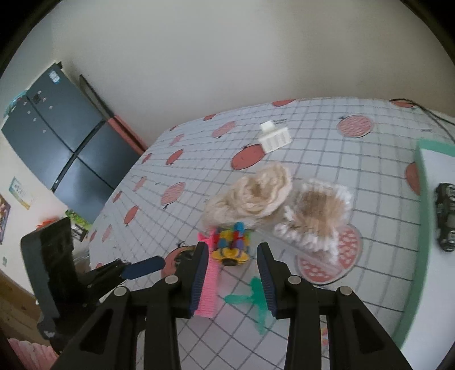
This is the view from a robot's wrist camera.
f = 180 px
Operator: Across, is the colourful toy car seen at 233,242 bigger than 2 cm?
Robot: yes
